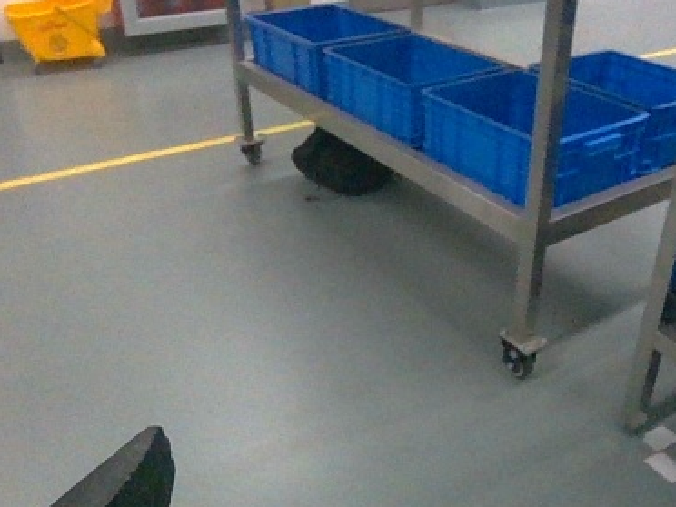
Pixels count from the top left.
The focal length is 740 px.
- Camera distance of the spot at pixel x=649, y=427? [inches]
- 57.1 in.
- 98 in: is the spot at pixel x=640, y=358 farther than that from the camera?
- no
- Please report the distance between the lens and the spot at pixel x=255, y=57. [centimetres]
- It's roughly 248.7 cm from the lens.
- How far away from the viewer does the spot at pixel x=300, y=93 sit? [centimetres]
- Close to 221.7 cm.
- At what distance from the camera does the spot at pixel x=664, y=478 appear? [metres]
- Approximately 1.333 m.
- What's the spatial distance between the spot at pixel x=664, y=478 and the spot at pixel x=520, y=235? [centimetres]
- Around 54.5 cm.
